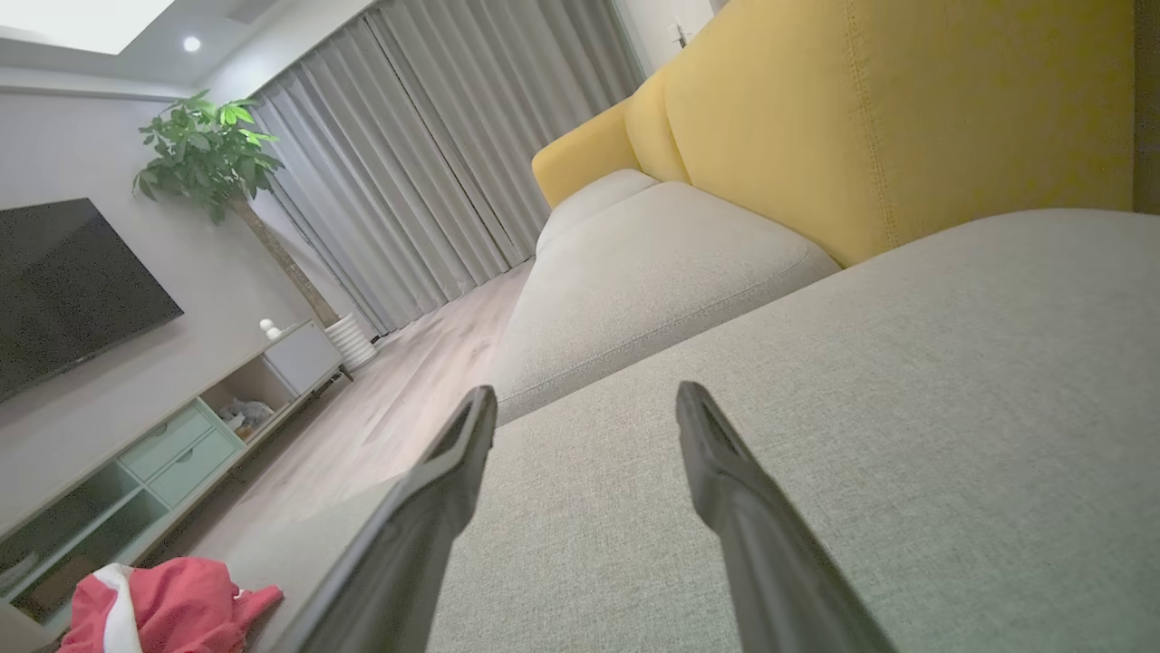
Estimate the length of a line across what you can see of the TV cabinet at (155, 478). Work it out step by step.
Real size ≈ 34.0 cm
Opposite edges: (125, 446), (186, 512)
Apparent size = sqrt((186 - 125)^2 + (512 - 446)^2) = 90 px
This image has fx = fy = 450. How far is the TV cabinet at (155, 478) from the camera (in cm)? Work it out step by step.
Distance from the camera = focal length * real size / apparent size = 450 * 34.0 / 90 = 170.0 cm
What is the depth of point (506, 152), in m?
3.336
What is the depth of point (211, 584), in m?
0.348
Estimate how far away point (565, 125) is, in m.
3.250
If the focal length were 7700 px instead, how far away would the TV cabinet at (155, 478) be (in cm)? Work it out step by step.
Distance from the camera = focal length * real size / apparent size = 7700 * 34.0 / 90 = 2908.9 cm
